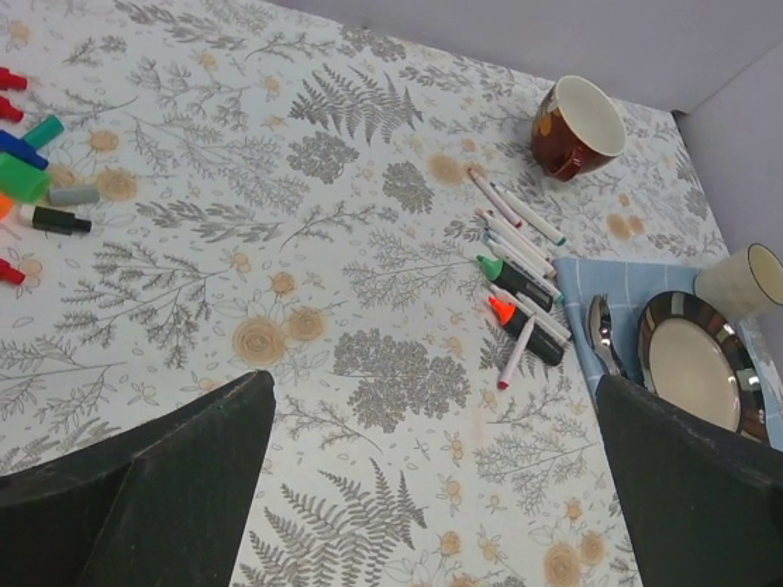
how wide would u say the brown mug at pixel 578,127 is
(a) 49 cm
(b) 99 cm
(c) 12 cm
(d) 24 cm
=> (c) 12 cm
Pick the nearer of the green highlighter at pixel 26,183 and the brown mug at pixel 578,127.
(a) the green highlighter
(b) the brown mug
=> (a) the green highlighter
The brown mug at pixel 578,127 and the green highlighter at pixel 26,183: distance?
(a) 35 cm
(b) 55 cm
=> (b) 55 cm
